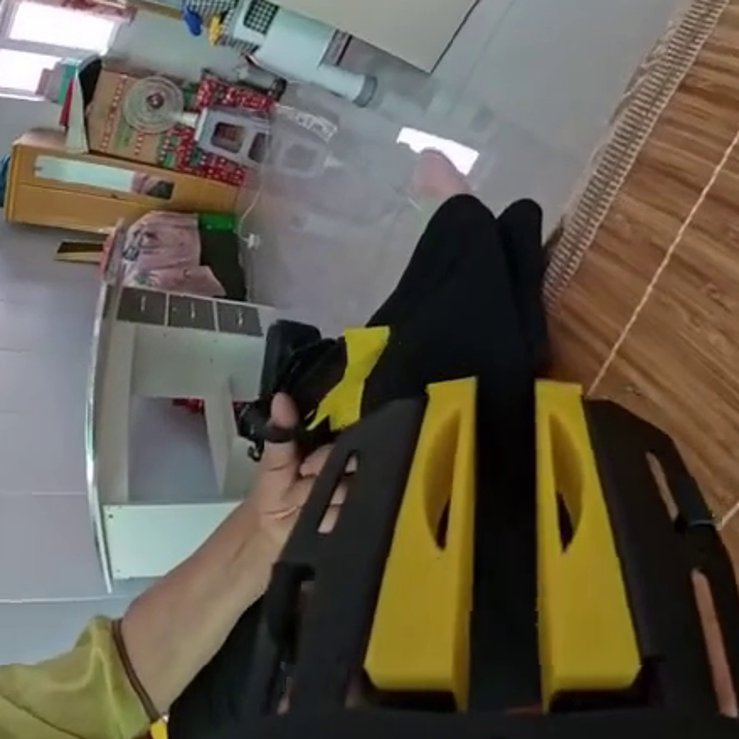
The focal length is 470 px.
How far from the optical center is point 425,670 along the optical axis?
0.058m

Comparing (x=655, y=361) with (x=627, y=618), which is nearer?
(x=627, y=618)

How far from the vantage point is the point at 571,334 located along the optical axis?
0.950 ft

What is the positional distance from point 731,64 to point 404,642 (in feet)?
1.087

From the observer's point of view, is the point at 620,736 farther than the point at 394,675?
No

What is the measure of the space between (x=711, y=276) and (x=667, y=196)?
6.1cm

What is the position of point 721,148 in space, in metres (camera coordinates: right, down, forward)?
(0.190, -0.135, 0.201)

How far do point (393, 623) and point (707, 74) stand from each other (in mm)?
329

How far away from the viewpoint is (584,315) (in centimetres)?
28.2

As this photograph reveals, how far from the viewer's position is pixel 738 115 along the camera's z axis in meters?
0.190

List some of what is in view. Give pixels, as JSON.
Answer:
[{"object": "black pants", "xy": [465, 295]}]

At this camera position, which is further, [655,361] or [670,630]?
[655,361]

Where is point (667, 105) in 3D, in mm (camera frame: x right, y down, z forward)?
(175, -176, 232)

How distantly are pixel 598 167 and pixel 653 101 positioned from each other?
0.060 metres

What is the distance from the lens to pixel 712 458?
198 mm

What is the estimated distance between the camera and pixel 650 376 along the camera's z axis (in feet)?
0.776

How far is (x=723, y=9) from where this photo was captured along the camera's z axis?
0.192m

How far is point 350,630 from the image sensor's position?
65mm
